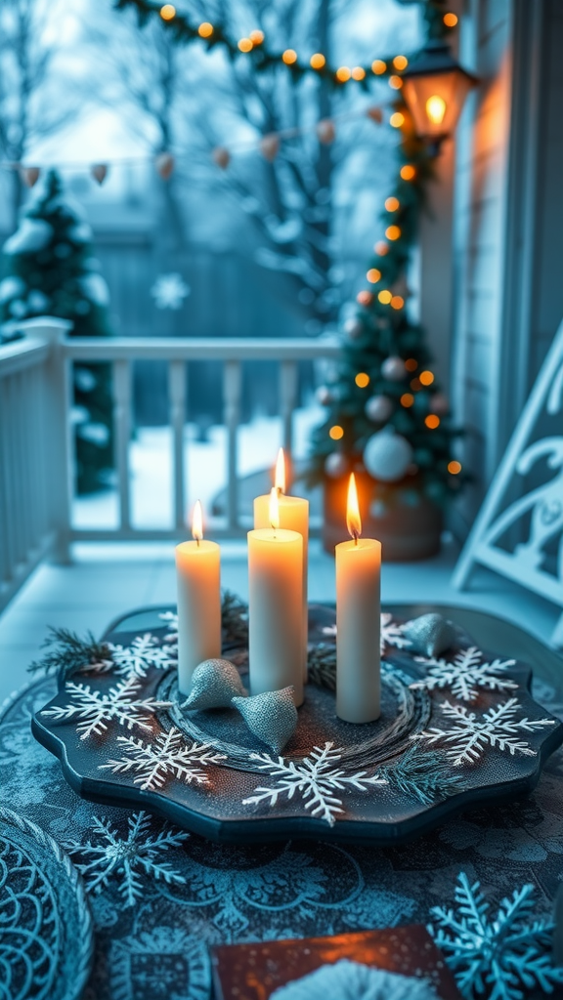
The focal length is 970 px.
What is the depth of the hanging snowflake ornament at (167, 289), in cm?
586.7
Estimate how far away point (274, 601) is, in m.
1.334
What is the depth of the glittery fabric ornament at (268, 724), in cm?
125.2
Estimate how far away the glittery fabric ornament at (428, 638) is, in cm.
160.1
